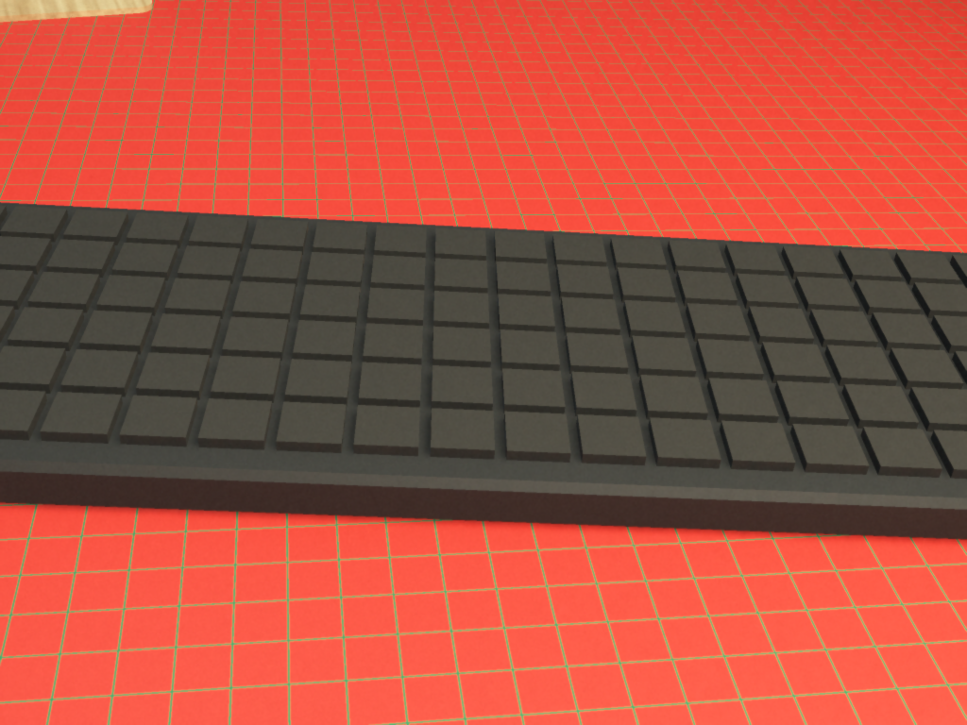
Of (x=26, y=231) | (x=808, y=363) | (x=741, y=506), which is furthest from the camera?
(x=26, y=231)

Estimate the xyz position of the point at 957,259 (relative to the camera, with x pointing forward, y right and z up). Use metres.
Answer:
(0.396, 0.156, 0.034)

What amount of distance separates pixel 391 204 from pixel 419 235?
0.182 feet

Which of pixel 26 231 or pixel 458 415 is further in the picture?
pixel 26 231

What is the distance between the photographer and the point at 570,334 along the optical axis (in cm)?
34.4

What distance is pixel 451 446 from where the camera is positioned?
0.982ft

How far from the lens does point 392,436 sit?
301 mm

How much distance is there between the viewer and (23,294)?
0.34 m

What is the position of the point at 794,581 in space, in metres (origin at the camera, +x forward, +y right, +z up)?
(0.293, 0.076, -0.053)

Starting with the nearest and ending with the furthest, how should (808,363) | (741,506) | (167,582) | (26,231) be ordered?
1. (167,582)
2. (741,506)
3. (808,363)
4. (26,231)

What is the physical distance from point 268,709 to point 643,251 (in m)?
0.20

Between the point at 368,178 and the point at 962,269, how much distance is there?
211 millimetres

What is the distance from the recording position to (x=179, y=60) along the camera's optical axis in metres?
0.53

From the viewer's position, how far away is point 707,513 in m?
0.30

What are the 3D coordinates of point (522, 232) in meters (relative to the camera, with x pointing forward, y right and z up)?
(0.390, 0.013, 0.042)

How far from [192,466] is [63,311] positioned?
7.6 centimetres

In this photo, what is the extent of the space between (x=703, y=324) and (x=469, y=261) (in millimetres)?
74

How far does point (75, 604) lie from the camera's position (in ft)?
0.89

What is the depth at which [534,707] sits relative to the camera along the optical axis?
0.26m

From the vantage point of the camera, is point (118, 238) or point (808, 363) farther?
point (118, 238)

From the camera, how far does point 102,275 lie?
1.167 feet

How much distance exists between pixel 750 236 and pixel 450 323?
142 mm
